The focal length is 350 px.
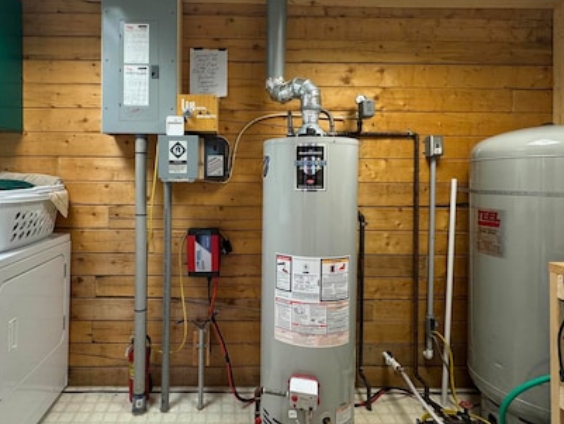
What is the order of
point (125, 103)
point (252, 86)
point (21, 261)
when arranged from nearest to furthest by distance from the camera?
1. point (21, 261)
2. point (125, 103)
3. point (252, 86)

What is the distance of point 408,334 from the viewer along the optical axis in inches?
91.6

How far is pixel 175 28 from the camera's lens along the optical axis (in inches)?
68.4

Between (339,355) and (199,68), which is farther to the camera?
(199,68)

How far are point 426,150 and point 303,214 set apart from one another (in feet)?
3.45

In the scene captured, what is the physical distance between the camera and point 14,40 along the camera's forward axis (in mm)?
1744

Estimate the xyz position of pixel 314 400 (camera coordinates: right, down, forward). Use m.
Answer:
(0.11, 0.76, 1.55)

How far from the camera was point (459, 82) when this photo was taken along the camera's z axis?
7.42 ft

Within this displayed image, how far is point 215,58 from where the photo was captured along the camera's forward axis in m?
1.99

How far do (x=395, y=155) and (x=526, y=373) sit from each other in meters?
1.20

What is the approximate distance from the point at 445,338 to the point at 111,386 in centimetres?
192

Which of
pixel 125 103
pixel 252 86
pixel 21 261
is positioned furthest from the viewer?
pixel 252 86

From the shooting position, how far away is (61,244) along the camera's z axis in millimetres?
1807

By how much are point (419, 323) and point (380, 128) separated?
1.18m

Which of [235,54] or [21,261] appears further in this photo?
[235,54]

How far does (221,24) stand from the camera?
6.52 ft

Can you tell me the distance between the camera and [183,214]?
2.05 meters

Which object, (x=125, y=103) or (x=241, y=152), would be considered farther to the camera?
(x=241, y=152)

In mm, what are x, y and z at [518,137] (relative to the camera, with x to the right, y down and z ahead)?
(1071, -361, 1804)

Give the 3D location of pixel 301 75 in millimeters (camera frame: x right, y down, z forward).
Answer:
(102, -826, 2098)

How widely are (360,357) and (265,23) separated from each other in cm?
207

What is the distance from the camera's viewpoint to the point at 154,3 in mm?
1714

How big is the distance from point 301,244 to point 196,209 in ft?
2.59
